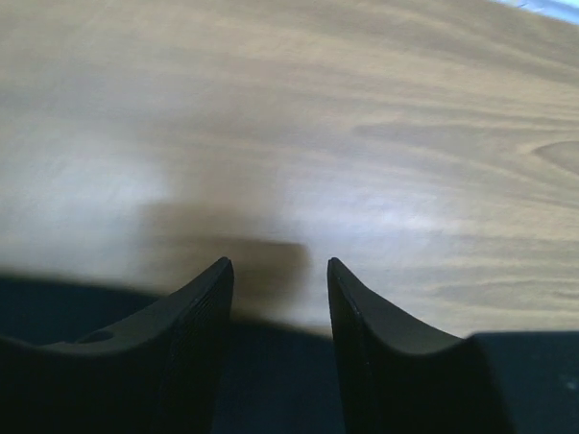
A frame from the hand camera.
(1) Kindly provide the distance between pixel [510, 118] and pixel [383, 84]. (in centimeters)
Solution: about 6.9 centimeters
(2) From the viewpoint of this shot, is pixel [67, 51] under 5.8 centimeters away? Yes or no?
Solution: no
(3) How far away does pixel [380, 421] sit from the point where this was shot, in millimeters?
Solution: about 67 millimeters
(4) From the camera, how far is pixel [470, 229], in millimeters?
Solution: about 182 millimeters
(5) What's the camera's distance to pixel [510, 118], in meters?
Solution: about 0.181 meters
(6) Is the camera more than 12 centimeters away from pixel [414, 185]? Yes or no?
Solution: yes
